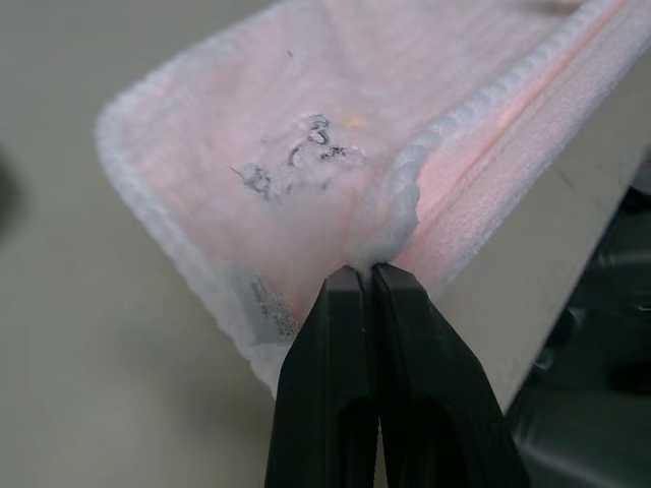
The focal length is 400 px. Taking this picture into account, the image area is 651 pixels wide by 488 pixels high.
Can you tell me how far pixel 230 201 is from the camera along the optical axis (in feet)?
0.44

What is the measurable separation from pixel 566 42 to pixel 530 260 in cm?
8.3

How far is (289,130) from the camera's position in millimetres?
146

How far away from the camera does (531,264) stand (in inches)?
5.43

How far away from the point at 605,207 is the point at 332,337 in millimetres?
144

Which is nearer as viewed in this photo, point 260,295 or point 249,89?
point 260,295

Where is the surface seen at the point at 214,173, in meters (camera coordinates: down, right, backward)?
(-0.025, -0.039, -0.139)

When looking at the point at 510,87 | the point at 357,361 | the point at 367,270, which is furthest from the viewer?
the point at 510,87

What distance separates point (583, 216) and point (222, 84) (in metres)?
0.15

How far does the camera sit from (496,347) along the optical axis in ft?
0.42

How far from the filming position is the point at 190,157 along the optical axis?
143mm

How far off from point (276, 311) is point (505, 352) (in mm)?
76

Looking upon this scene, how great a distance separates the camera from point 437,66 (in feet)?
0.54

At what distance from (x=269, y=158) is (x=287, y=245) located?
3.7 centimetres

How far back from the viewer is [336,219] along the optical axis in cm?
12.5

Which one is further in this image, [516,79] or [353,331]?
[516,79]

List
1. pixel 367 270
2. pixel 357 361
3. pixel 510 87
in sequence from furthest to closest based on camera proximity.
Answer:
1. pixel 510 87
2. pixel 367 270
3. pixel 357 361

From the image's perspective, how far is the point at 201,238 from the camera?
0.12 m

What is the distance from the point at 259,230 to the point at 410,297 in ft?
0.21

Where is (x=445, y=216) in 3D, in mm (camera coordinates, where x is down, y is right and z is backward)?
(-9, 35, -117)

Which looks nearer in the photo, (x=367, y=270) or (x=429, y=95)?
(x=367, y=270)

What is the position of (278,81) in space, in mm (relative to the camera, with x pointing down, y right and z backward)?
(-65, -19, -158)

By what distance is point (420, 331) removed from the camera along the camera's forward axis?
0.07 meters
